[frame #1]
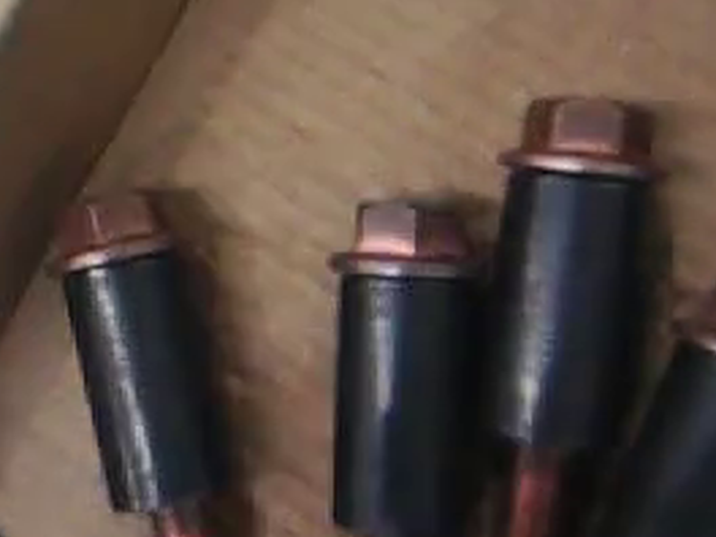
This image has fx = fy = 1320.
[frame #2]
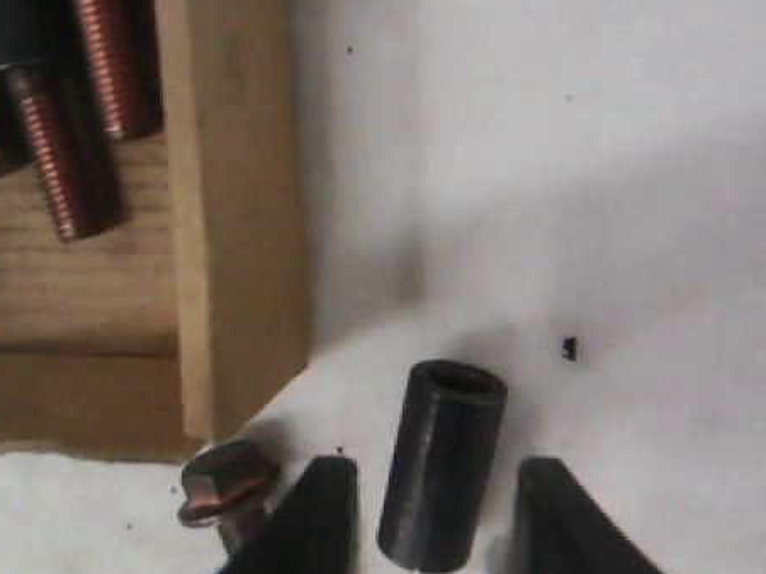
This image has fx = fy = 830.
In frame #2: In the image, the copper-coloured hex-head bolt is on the left.
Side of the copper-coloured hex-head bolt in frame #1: right.
